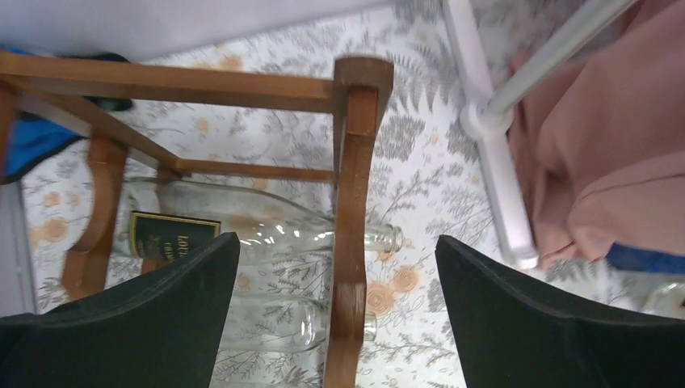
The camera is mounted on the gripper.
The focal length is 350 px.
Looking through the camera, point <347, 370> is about 16.1 cm away.
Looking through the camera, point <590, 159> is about 34.5 cm away.
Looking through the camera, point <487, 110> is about 40.9 cm away.
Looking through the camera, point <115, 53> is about 42.5 cm away.
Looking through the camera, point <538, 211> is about 40.4 cm away.
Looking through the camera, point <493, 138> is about 42.5 cm away.
